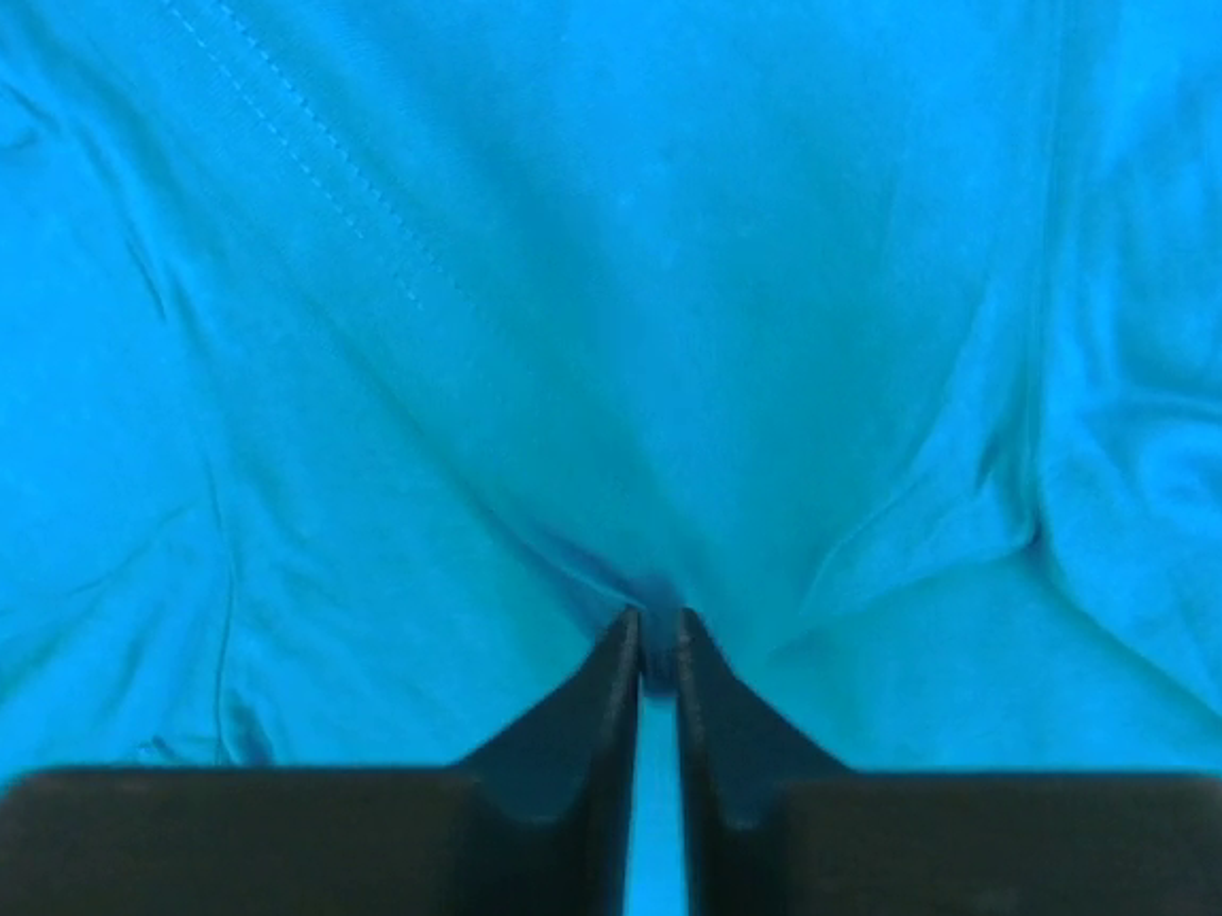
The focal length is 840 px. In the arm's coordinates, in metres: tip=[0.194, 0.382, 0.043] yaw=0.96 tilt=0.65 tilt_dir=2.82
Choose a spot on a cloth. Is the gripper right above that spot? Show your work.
Cloth: pixel (897, 338)
Spot straight below the gripper: (680, 587)
Gap right in the image: about 0.039 m
Gap up in the image: about 0.049 m
Image right, in the arm's axes = (cos(yaw), sin(yaw)) = (cos(0.96), sin(0.96)) = (0.574, 0.819)
Image up, in the arm's axes = (-sin(yaw), cos(yaw)) = (-0.819, 0.574)
Move = gap right * image right + gap up * image up = 0.039 * (0.574, 0.819) + 0.049 * (-0.819, 0.574) = (-0.018, 0.060) m
Target = tip + move = (0.194, 0.382) + (-0.018, 0.060) = (0.176, 0.442) m
Distance to move = sqrt((-0.018)^2 + 0.060^2) = 0.063 m
Lined up (within 0.02 m)? 0.063 >= 0.02, so no
